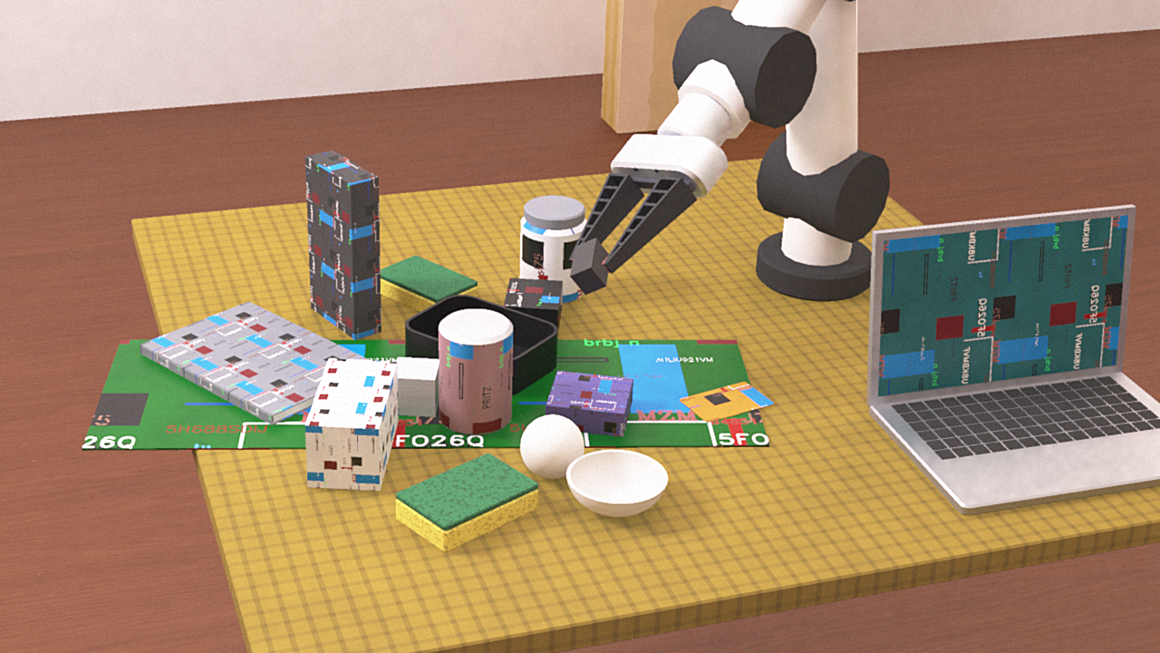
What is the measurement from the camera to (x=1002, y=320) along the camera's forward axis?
72.80 inches

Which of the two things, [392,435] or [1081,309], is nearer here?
[392,435]

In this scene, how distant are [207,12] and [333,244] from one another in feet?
8.731

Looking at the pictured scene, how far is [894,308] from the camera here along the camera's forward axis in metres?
1.805

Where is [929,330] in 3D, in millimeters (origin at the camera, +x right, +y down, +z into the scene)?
(364, 4, 1825)

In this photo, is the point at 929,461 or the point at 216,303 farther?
the point at 216,303

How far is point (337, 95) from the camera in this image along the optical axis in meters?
4.602

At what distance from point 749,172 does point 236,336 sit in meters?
0.830

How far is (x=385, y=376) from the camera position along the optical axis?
1.724 metres

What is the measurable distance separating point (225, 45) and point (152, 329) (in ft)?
4.240

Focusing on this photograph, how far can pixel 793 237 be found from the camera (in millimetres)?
2083

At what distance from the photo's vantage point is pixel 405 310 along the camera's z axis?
201.5 centimetres

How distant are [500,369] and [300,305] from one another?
0.377m

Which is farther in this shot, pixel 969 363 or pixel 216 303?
pixel 216 303

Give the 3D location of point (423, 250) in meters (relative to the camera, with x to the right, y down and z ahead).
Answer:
(-0.193, -0.093, 2.163)

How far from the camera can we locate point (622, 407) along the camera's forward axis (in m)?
1.769

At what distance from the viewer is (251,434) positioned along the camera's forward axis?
175.1 centimetres
